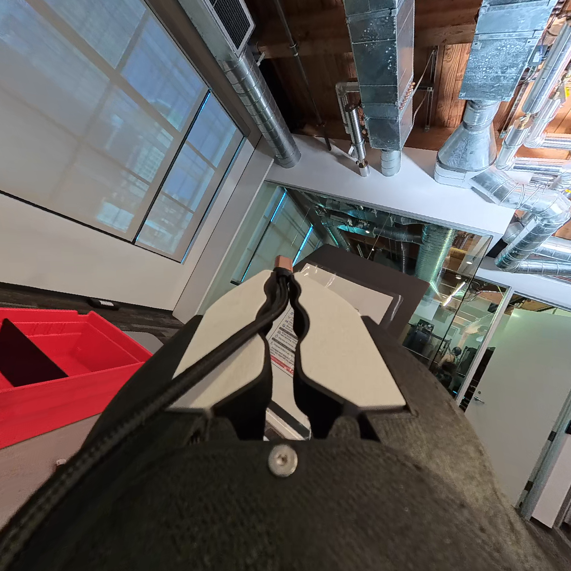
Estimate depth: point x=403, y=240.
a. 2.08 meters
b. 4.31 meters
b
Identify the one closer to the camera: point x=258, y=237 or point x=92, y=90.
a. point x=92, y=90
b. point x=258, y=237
a
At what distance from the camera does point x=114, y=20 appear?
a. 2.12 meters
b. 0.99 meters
a
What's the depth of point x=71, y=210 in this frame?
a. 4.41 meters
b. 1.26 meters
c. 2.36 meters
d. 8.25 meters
c
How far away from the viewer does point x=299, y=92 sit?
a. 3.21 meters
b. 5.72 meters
a
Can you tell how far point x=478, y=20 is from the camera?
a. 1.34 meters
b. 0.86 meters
a
